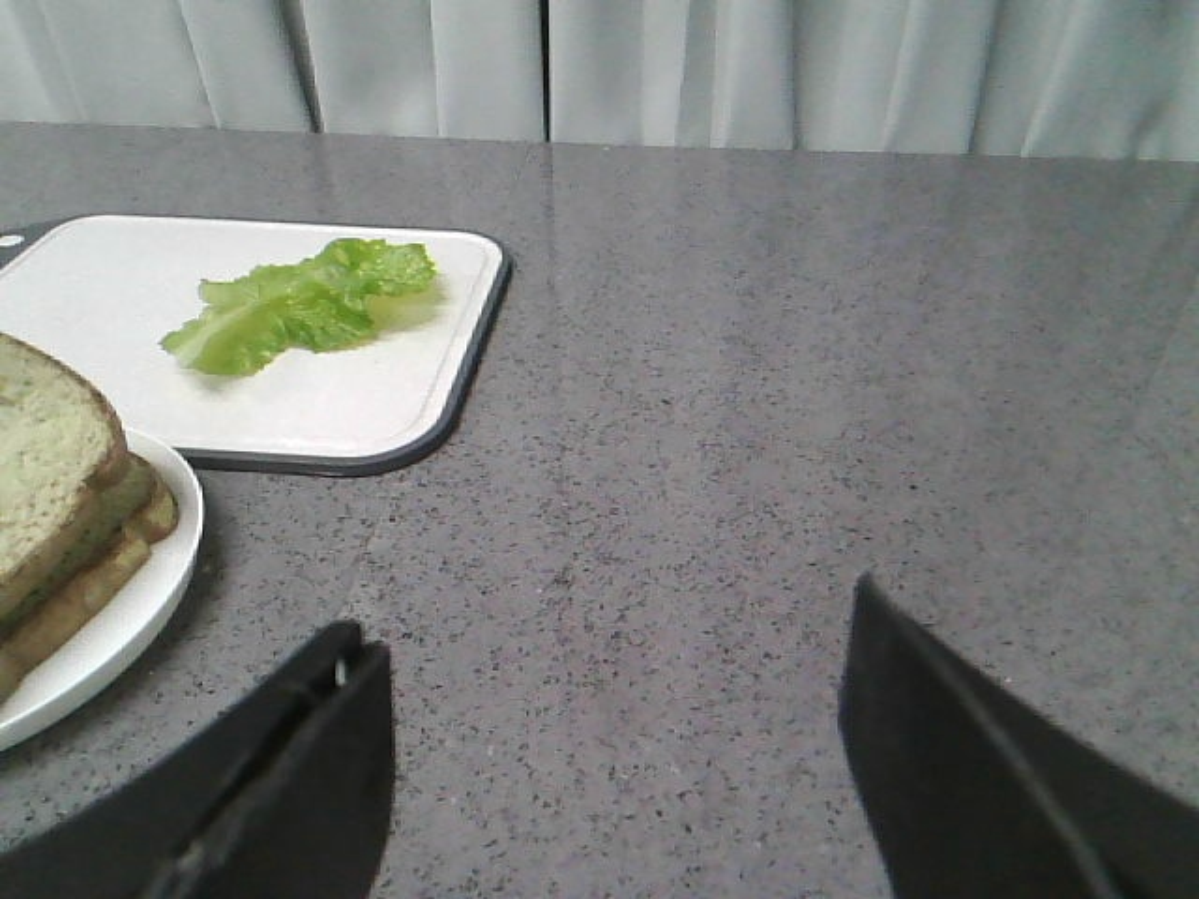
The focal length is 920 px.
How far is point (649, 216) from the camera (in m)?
0.656
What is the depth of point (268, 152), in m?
0.749
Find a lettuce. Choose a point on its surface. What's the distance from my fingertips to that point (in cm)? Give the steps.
Where the fingertips would meet: at (617, 680), depth ≈ 11.7 cm
Lettuce: at (330, 300), depth ≈ 50.9 cm
Forward = object depth - fingertip depth = 50.9 - 11.7 = 39.2 cm
Right of the fingertips ≈ -14.8 cm
Down from the fingertips ≈ -10.2 cm
Straight-line distance = √(forward² + right² + down²) = √(39.2² + (-14.8)² + (-10.2)²) = 43.1 cm
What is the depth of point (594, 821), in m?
0.295
